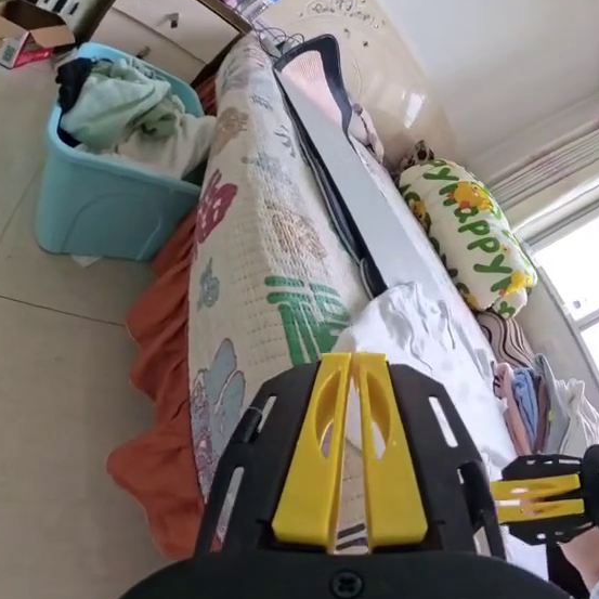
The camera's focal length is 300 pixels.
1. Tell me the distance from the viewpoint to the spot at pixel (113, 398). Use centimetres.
47.9 cm, roughly.
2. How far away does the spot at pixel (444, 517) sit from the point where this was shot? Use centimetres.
About 5.0 cm.
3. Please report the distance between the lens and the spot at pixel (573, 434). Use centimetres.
Estimated at 53.9 cm.
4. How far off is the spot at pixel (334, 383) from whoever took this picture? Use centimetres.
It's 10.5 cm away.
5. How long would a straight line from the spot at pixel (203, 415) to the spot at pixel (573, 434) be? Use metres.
Roughly 0.901 m.
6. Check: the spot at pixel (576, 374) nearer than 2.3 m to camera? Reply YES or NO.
YES
